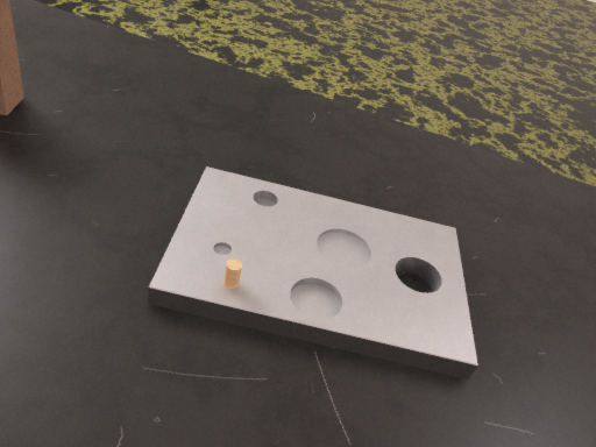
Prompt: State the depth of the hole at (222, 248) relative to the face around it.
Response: about 0.3 cm

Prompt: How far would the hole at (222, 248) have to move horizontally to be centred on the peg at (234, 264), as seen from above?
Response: about 3.0 cm

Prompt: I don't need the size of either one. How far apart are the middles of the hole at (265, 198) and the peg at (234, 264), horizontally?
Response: about 9.0 cm

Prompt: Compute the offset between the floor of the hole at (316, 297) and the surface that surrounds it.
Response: about 0.6 cm

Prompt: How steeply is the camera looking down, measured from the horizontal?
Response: about 40°

